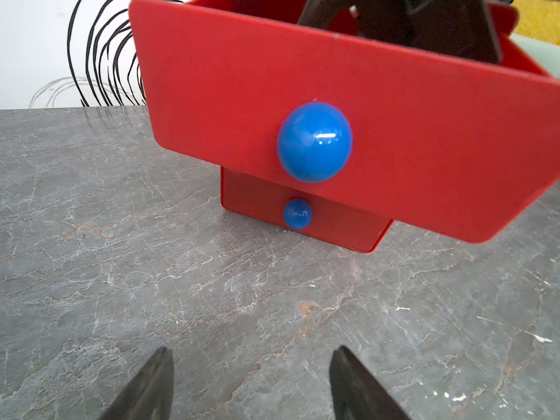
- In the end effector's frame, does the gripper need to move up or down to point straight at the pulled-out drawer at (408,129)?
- Go up.
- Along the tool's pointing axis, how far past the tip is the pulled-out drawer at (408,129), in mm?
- 44 mm.
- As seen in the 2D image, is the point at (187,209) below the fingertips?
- No.
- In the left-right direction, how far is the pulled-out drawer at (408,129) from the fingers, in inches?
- It's 2.4 in right.
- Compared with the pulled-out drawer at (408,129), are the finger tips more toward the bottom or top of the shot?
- The finger tips are closer to the bottom edge than the pulled-out drawer at (408,129).
